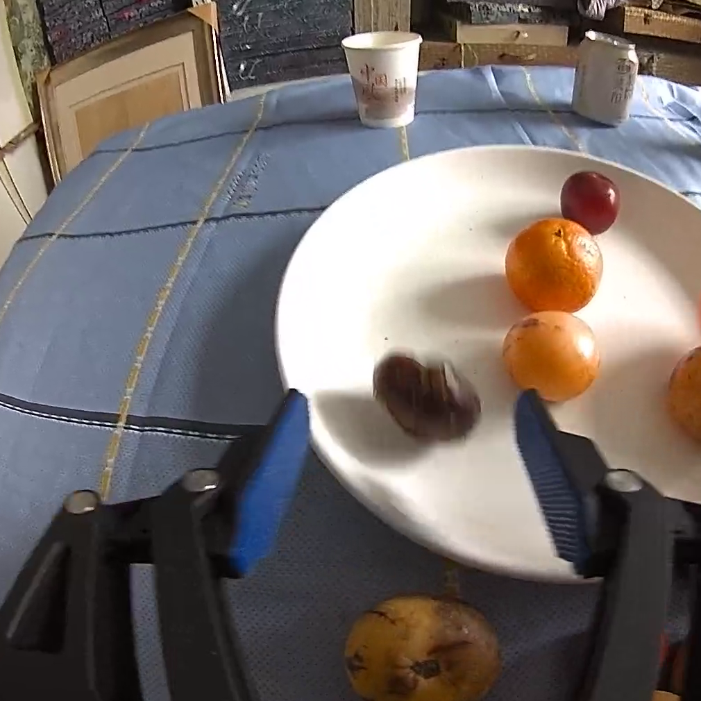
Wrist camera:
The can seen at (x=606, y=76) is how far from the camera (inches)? Around 13.8 in.
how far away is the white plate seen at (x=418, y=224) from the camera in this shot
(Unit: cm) Around 24.7 cm.
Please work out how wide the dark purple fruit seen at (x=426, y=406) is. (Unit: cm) Around 2.7 cm.
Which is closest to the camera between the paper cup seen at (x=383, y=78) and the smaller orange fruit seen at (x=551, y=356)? The smaller orange fruit.
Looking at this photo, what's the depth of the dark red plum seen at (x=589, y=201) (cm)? Around 22.6 cm.
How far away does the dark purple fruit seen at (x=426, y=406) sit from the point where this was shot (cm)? Around 13.4 cm.
